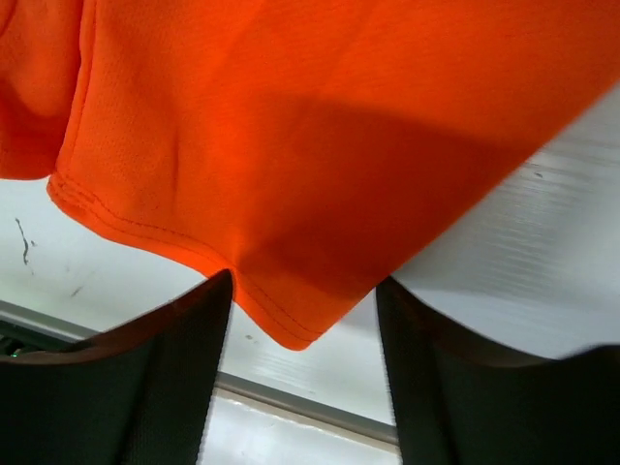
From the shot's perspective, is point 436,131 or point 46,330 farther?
point 46,330

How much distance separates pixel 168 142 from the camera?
5.10 inches

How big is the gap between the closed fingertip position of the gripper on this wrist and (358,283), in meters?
0.023

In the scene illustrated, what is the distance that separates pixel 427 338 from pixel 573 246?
6.6 cm

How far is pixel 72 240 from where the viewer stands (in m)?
0.195

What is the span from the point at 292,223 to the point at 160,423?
0.239 feet

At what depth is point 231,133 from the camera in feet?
0.408

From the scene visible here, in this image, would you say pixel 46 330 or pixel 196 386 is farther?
pixel 46 330

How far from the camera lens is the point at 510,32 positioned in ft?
0.290

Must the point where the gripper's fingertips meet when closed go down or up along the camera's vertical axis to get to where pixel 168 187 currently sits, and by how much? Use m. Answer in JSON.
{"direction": "up", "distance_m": 0.035}

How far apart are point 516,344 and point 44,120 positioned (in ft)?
0.629

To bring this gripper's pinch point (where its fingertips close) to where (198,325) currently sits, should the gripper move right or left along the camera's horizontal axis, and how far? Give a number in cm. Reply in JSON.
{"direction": "left", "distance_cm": 2.9}

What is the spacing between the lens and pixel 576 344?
13.8 centimetres

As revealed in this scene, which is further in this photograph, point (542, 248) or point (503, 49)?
point (542, 248)

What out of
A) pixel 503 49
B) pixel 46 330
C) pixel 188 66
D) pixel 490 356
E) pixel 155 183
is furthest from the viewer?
pixel 46 330

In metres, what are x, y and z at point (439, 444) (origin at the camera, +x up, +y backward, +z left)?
(-0.043, -0.075, -0.024)

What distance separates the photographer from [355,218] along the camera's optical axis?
0.126 meters

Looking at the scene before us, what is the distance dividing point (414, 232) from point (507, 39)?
0.059 m

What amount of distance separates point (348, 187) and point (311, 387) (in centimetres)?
13.6

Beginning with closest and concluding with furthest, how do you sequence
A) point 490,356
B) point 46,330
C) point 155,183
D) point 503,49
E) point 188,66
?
point 490,356, point 503,49, point 188,66, point 155,183, point 46,330

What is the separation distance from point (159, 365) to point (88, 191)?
0.286ft

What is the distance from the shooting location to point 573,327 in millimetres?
134

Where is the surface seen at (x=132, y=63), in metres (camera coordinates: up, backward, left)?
(0.050, -0.114, 0.057)

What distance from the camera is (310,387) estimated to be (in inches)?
8.29

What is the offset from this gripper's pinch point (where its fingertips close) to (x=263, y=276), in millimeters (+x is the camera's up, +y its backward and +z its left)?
(1, -1, 16)

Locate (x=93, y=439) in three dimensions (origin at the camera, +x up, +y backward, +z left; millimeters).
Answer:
(-35, -63, 38)

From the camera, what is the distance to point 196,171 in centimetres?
13.5
